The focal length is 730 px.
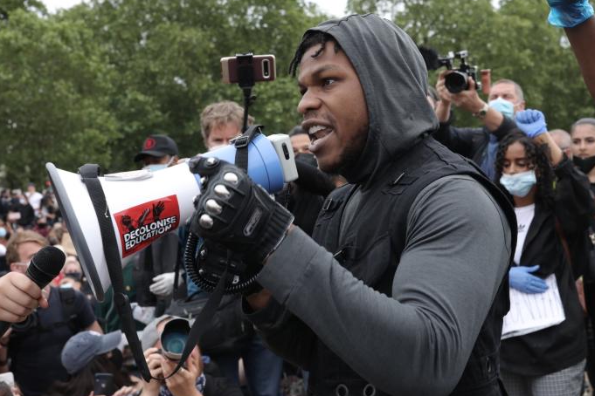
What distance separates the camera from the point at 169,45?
26701mm

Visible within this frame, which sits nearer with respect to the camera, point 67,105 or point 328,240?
point 328,240

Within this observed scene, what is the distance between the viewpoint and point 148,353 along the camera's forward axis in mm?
3487

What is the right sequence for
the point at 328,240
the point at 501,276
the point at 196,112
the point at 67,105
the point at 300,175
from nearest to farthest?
the point at 501,276 → the point at 328,240 → the point at 300,175 → the point at 67,105 → the point at 196,112

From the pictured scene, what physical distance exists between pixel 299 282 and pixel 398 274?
0.24 m

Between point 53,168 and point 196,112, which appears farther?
point 196,112

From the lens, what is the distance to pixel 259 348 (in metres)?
4.69

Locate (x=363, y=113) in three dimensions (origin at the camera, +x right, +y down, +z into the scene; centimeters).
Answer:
(17, -21, 184)

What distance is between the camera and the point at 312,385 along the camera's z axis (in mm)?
1964

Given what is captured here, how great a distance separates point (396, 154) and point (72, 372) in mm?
3385

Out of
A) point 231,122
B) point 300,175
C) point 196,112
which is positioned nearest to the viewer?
point 300,175

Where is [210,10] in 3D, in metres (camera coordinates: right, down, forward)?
(-3.35, -7.24, 28.18)

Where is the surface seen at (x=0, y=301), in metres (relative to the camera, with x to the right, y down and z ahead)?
(-0.81, 0.28, 2.04)

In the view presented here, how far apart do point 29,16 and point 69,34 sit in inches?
50.2

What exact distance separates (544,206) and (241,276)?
2.85 metres

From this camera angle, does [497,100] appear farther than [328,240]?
Yes

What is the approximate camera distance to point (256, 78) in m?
2.38

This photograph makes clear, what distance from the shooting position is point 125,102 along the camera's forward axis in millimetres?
26784

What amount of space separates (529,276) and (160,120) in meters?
24.0

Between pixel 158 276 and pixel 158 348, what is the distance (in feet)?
3.74

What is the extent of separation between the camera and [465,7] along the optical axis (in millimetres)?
27884

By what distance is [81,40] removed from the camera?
83.8ft

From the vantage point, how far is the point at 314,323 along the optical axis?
1.38 metres
